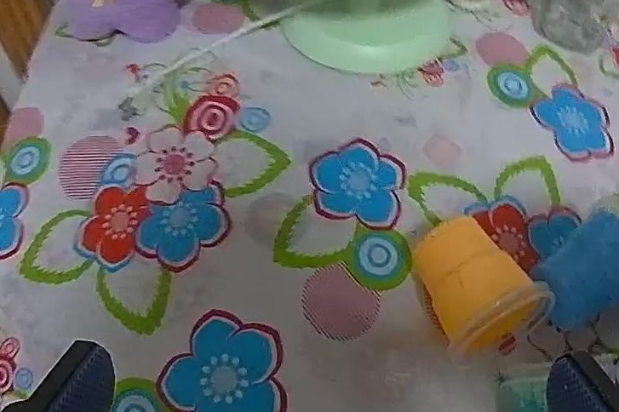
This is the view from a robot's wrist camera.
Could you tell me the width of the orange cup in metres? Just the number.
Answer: 0.057
